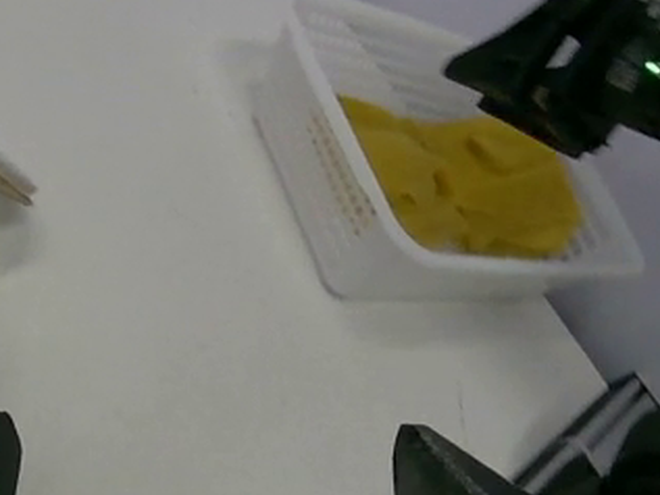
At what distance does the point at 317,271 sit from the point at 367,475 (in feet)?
0.554

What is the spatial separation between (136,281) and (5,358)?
0.113 meters

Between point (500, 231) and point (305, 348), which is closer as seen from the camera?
point (305, 348)

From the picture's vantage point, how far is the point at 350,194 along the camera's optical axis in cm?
59.0

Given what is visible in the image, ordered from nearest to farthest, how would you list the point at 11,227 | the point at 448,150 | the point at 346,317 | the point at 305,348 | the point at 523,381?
the point at 11,227 → the point at 305,348 → the point at 346,317 → the point at 523,381 → the point at 448,150

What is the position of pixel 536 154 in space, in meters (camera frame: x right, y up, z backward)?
(0.199, 0.088, -0.839)

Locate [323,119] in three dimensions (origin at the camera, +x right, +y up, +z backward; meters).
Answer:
(-0.006, 0.092, -0.613)

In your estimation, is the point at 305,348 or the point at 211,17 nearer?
the point at 305,348

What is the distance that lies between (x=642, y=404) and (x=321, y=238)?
42.8 cm

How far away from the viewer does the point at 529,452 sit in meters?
0.687

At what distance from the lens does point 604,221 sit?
80.5cm

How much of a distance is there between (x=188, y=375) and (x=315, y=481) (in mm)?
108

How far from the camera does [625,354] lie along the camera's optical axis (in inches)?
34.48

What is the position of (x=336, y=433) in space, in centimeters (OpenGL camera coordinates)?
(0.4, -12.9, -55.7)

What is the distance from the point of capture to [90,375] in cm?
45.7

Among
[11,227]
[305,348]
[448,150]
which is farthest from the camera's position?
[448,150]

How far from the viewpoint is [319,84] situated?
1.969 ft

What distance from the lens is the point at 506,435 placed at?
0.681m

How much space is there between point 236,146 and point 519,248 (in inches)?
11.55

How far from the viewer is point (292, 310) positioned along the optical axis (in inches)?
23.69

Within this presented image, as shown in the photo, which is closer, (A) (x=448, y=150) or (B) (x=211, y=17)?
(B) (x=211, y=17)

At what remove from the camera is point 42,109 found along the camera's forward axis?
21.98 inches

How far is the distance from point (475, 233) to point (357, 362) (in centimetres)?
23.2
